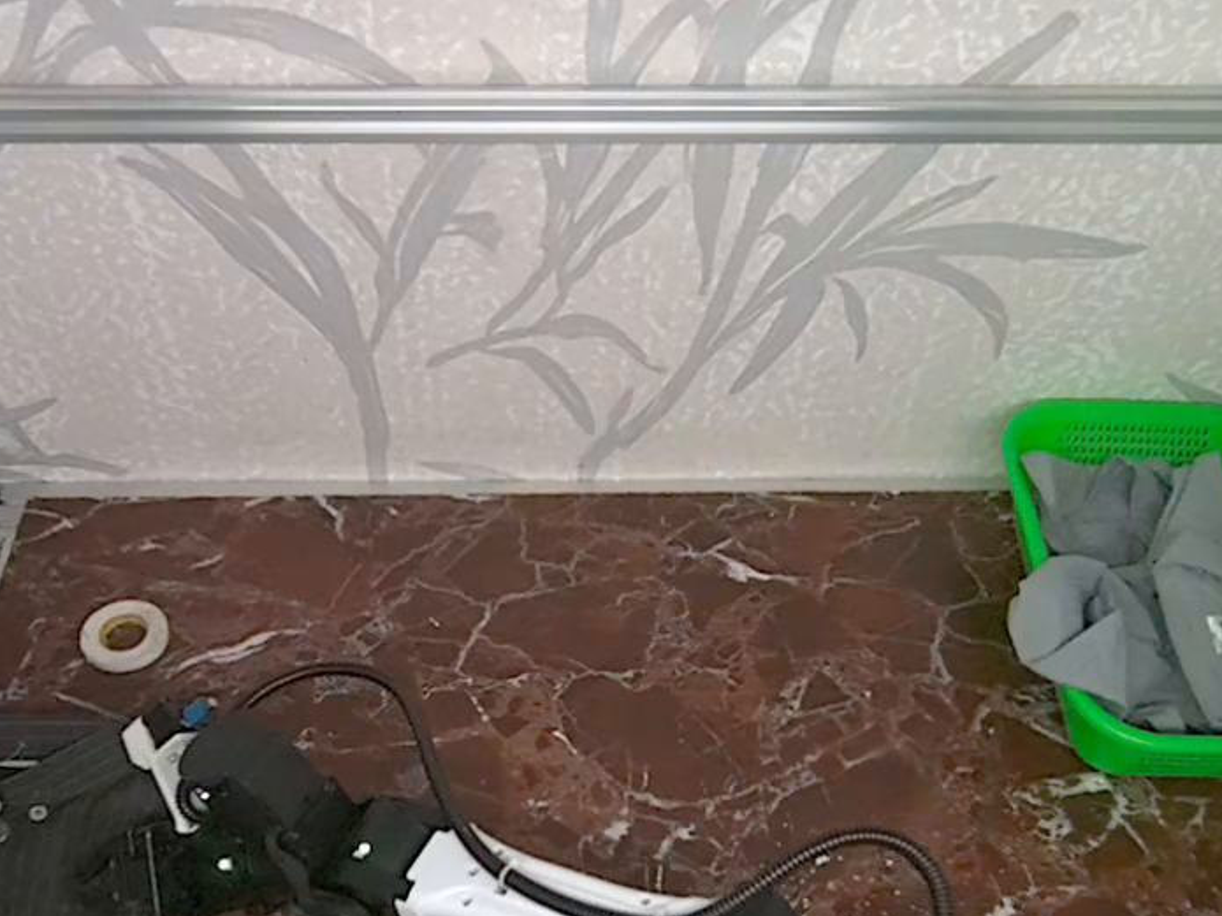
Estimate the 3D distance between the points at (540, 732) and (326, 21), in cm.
56.7
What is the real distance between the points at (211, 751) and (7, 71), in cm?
56.1
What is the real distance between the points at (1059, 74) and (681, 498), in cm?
47.9
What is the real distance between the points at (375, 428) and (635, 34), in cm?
44.9
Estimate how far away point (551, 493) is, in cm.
125.9
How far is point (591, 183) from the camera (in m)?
1.048
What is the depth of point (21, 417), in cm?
121.9
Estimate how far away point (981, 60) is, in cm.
96.9
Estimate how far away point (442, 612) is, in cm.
116.1
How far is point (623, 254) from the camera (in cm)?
109.8
